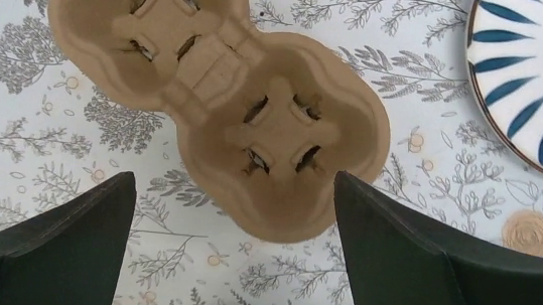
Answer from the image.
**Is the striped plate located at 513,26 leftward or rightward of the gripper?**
right

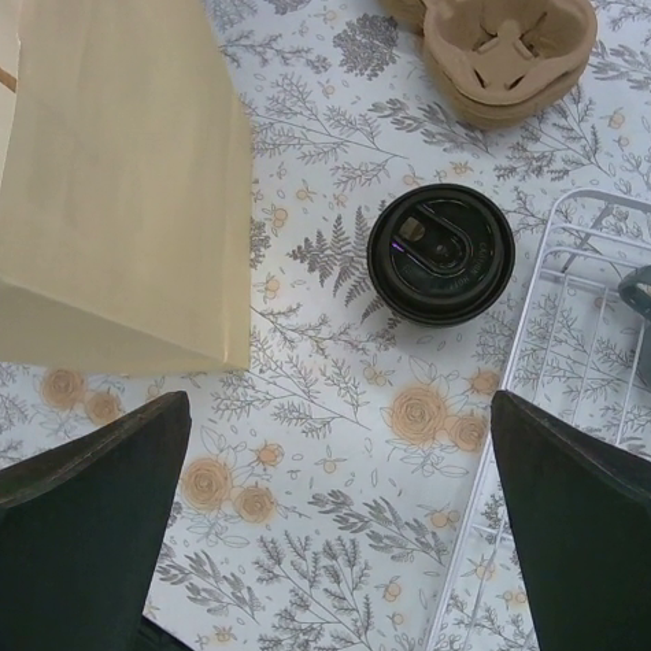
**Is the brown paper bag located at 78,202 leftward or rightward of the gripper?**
left

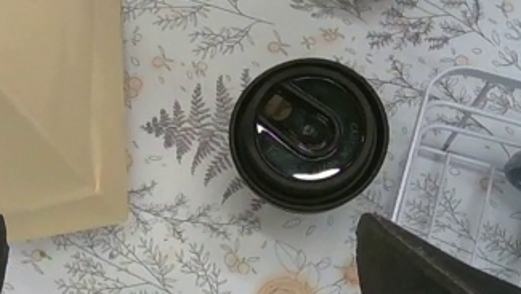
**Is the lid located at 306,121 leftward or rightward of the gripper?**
right

